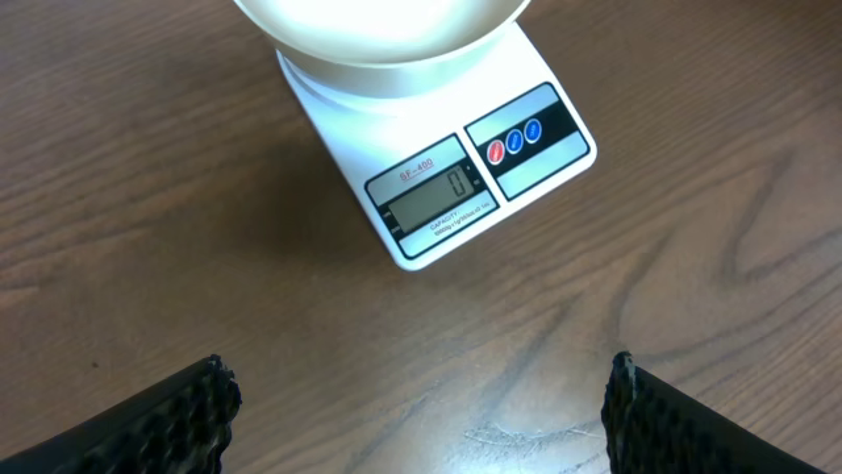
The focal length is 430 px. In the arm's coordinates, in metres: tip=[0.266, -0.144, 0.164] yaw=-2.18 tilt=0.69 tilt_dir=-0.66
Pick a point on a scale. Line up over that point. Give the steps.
Scale: pixel (447, 186)
Where the gripper would land: (410, 357)
Error right in the image ~ 0.021 m
Error up in the image ~ 0.103 m
Image right, in the arm's axes = (cos(yaw), sin(yaw)) = (cos(-2.18), sin(-2.18)) = (-0.572, -0.820)
Image up, in the arm's axes = (-sin(yaw), cos(yaw)) = (0.820, -0.572)
Move = error right * image right + error up * image up = 0.021 * (-0.572, -0.820) + 0.103 * (0.820, -0.572) = (0.072, -0.076) m
Goal = tip + move = (0.266, -0.144) + (0.072, -0.076) = (0.338, -0.220) m
Distance to move = sqrt(0.072**2 + (-0.076)**2) = 0.105 m
Lined up to begin with (within 0.02 m)? 0.105 >= 0.02, so no
